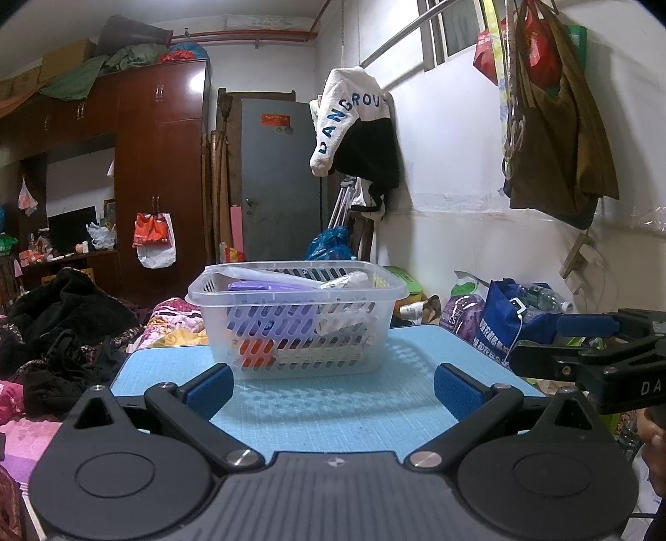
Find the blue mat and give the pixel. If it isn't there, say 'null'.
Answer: x=333, y=408
